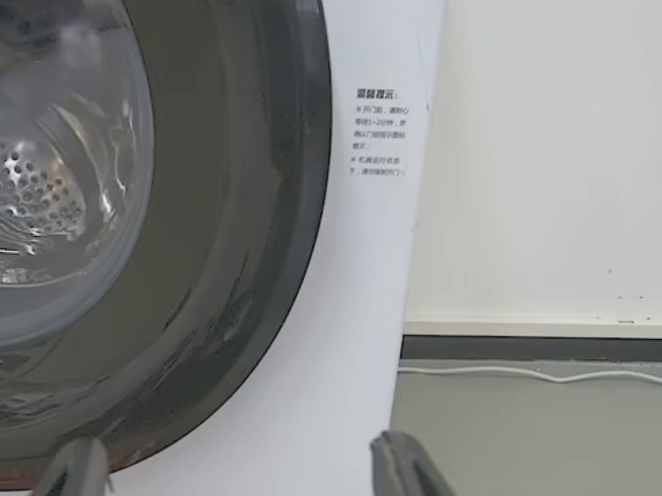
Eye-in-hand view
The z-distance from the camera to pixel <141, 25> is 31.5 centimetres.
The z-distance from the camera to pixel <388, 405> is 45.1 centimetres.
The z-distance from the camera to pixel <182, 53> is 31.8 centimetres.
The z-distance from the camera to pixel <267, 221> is 34.4 centimetres.
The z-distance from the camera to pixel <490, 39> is 81.6 centimetres.
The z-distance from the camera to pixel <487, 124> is 85.9 centimetres.
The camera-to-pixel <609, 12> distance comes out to 81.5 centimetres.
